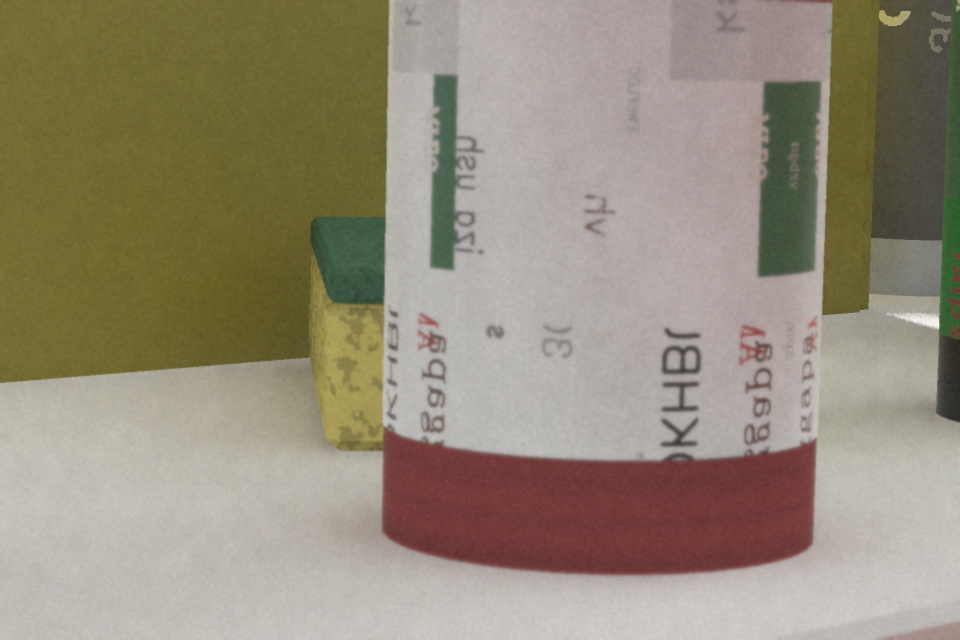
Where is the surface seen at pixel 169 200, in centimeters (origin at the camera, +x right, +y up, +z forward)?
(-6.2, 2.4, 52.9)

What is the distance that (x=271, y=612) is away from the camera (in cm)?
31.7

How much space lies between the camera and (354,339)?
1.417ft

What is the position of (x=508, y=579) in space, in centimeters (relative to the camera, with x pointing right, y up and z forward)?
(0.4, -3.3, 33.8)

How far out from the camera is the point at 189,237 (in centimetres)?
53.3

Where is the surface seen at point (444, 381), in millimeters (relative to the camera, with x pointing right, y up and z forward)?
(-5, -8, 348)

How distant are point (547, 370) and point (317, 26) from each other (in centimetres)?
22.4

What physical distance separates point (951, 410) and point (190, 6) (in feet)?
0.555

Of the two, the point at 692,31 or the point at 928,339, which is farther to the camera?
the point at 928,339

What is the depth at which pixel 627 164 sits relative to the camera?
33.6 centimetres

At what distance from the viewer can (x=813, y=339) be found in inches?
14.04

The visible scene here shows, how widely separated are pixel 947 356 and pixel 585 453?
0.163m

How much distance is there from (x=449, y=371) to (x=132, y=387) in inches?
6.72

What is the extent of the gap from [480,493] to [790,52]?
70 millimetres

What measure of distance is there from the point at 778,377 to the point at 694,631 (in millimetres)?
49

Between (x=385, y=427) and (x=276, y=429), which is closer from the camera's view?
(x=385, y=427)

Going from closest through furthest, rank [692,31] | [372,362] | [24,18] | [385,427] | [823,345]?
[692,31] < [385,427] < [372,362] < [24,18] < [823,345]

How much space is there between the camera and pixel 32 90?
507 millimetres

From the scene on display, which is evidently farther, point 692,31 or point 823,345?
point 823,345

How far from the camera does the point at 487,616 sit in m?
0.317

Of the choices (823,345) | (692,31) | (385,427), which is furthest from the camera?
(823,345)

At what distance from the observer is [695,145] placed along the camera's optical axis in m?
0.337

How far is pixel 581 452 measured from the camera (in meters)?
0.340
